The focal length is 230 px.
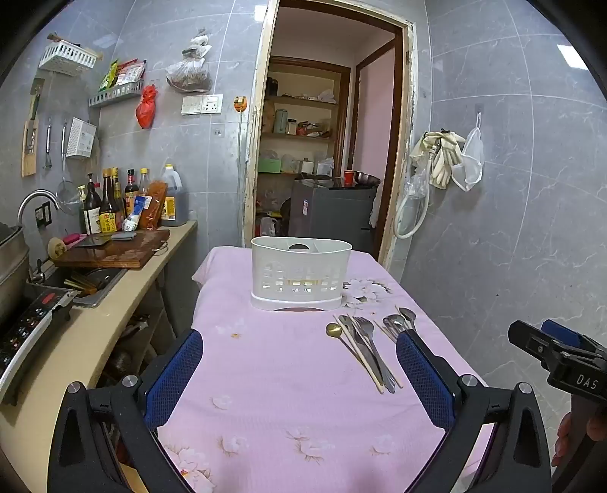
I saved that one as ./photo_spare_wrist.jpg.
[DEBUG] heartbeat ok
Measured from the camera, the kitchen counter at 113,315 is 33.7 cm away.
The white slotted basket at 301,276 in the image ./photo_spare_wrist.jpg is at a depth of 41.9 cm.
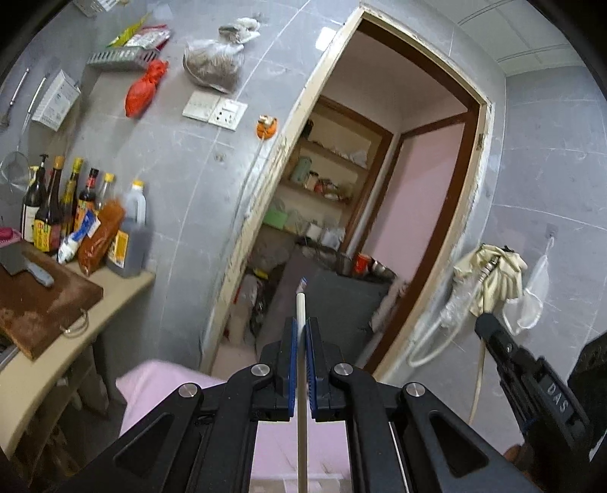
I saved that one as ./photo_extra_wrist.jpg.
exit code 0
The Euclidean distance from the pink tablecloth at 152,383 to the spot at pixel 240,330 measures 143.4 cm.
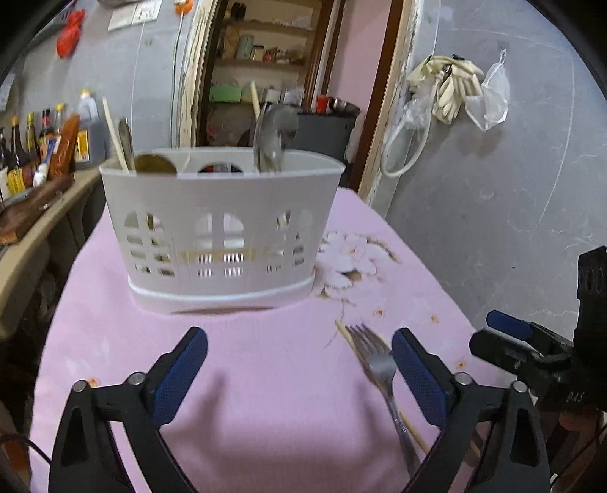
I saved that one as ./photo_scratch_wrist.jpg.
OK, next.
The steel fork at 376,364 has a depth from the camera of 16.7 cm.
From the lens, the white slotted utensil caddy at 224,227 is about 15.0 cm away.
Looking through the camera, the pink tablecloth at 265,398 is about 14.3 cm away.
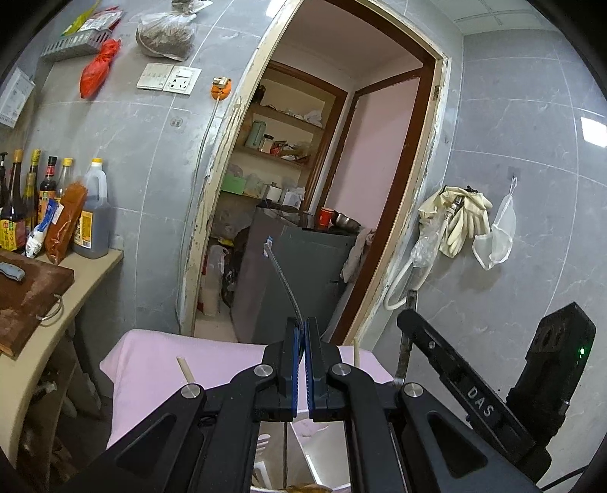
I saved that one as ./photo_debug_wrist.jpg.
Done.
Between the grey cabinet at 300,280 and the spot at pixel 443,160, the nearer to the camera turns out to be the spot at pixel 443,160.
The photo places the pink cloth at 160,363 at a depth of 26.8 cm.
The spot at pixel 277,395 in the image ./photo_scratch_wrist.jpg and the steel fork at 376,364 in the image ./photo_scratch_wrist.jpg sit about 8.0 cm from each other.
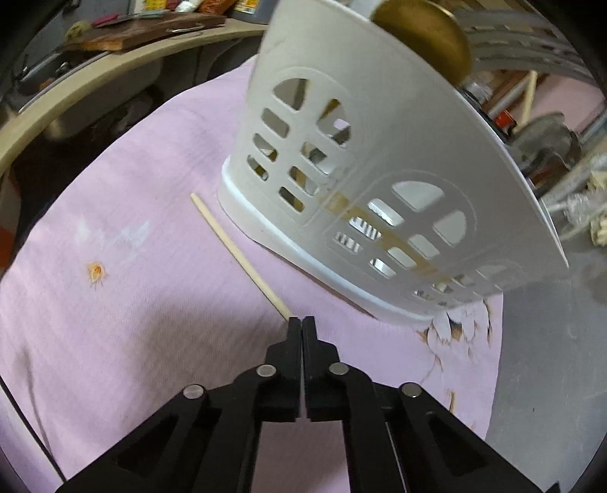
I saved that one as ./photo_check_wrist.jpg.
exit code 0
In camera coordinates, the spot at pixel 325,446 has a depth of 10.4 cm.
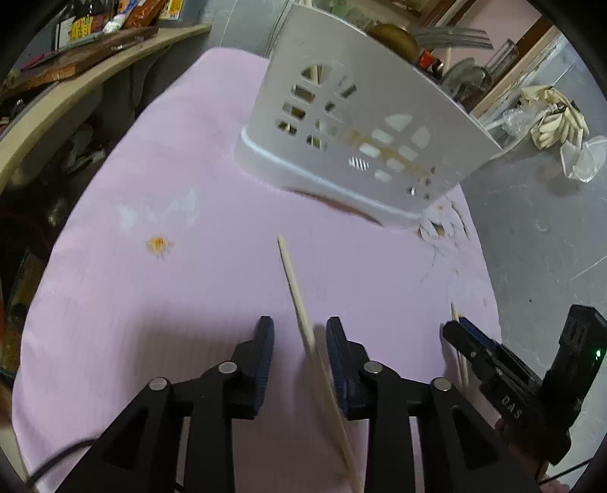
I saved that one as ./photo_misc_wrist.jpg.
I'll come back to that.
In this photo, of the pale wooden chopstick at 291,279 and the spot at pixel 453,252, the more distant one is the spot at pixel 453,252.
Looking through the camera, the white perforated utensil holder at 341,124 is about 11.9 cm away.
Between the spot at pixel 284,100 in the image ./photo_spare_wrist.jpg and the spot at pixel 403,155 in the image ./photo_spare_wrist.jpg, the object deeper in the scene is the spot at pixel 284,100 in the image ./photo_spare_wrist.jpg.
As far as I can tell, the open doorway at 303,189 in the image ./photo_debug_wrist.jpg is 192.9 cm from the camera.
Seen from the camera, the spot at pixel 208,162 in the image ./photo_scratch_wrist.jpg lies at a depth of 17.8 cm.
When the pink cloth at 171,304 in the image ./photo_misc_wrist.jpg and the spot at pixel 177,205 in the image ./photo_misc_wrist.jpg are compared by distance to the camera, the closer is the pink cloth at 171,304 in the image ./photo_misc_wrist.jpg.
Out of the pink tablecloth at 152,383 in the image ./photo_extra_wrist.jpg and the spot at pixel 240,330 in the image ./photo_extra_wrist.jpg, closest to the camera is the pink tablecloth at 152,383 in the image ./photo_extra_wrist.jpg.
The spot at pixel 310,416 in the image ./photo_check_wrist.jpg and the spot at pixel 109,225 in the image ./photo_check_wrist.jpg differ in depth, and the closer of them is the spot at pixel 310,416 in the image ./photo_check_wrist.jpg.
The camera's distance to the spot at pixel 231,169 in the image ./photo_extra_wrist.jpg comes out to 56.9 cm.
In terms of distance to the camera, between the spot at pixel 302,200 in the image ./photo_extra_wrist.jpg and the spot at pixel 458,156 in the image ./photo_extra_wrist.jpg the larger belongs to the spot at pixel 302,200 in the image ./photo_extra_wrist.jpg.
